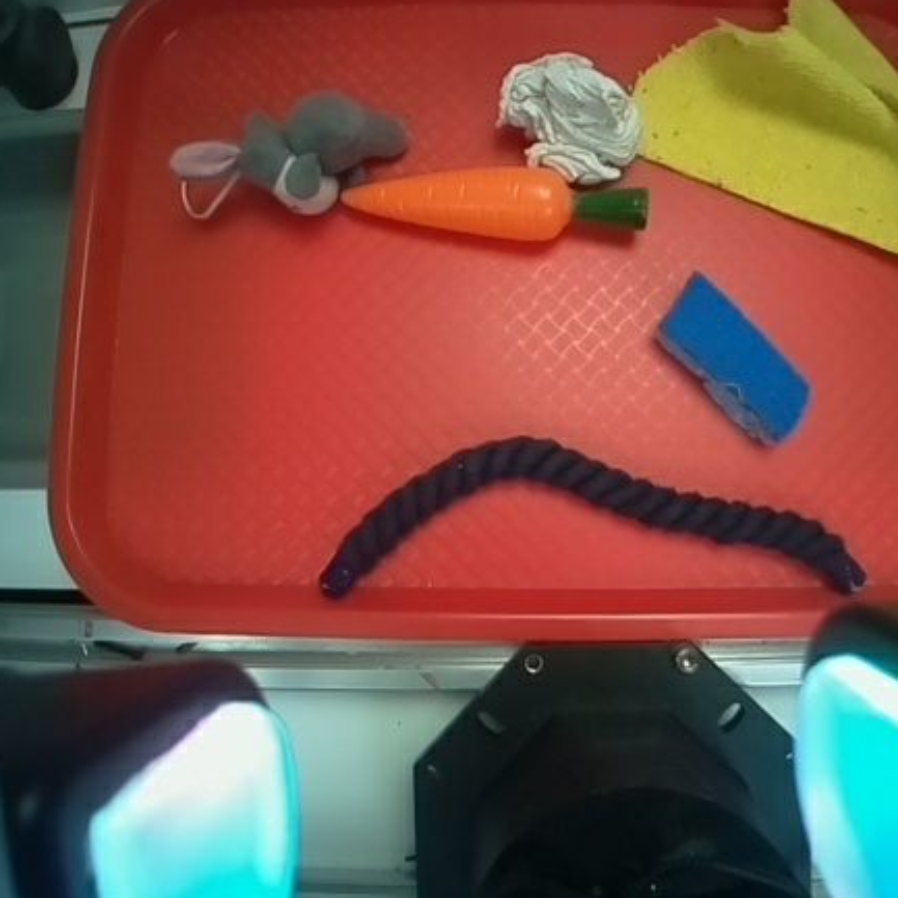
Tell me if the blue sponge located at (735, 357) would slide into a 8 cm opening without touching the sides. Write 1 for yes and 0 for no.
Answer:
1
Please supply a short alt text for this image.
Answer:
Assorted small items are spread across a tray, viewed from above by a gripper-mounted camera.
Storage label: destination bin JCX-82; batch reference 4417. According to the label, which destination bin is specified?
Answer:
The specified destination bin is JCX-82.
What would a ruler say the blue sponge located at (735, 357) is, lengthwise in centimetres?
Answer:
7.0
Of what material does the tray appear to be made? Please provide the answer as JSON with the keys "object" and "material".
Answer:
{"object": "tray", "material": "plastic"}
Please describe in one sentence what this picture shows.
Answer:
The picture shows a red tray holding a grey plush toy, an orange carrot, a crumpled white item, a yellow cloth, a blue sponge-like piece and a dark twisted rope, with parts of a gripper visible at the lower edge.
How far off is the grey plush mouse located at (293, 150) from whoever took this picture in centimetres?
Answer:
27.8
